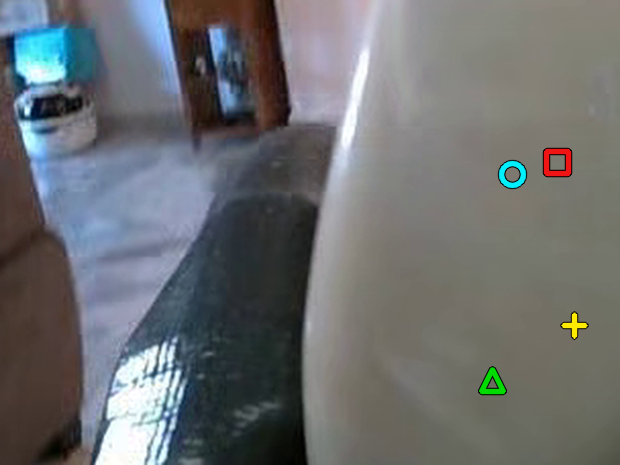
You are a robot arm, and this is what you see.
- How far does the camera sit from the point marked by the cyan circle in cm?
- about 6 cm
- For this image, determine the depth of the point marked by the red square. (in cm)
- about 6 cm
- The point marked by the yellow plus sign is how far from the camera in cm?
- about 6 cm
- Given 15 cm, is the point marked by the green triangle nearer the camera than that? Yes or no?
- yes
